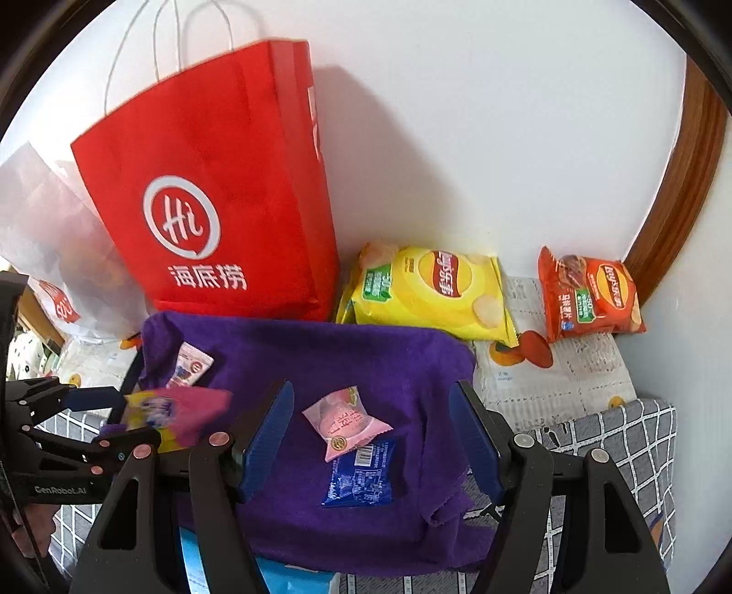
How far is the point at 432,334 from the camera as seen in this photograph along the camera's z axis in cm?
25.2

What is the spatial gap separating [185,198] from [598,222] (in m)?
0.465

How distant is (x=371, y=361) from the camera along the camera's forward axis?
25.8 cm

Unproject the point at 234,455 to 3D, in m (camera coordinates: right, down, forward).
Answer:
(-0.038, 0.040, 0.064)

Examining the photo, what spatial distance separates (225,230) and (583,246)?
433mm

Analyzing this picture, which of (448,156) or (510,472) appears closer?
(510,472)

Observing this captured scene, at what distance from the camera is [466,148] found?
23.7 centimetres

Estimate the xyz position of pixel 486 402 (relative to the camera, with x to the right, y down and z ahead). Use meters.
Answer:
(0.107, 0.085, 0.239)

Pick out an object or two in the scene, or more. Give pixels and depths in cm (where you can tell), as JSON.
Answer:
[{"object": "yellow chip bag", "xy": [435, 293], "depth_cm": 27.8}, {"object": "white plastic bag", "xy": [55, 238]}, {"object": "orange chip bag", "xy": [590, 297], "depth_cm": 27.4}, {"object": "white wall", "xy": [503, 137], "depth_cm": 22.2}, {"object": "tall red paper bag", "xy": [206, 183], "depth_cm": 15.9}]

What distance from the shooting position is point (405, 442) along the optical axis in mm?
209

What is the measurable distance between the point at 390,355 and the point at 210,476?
8.29 inches

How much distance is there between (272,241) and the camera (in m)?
0.198

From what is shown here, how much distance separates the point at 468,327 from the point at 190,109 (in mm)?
295

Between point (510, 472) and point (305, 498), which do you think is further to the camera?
point (305, 498)

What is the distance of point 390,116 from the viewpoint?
0.714 ft

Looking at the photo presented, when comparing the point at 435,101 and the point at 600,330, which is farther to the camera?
the point at 600,330

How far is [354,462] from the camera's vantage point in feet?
0.629

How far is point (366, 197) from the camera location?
0.287 metres
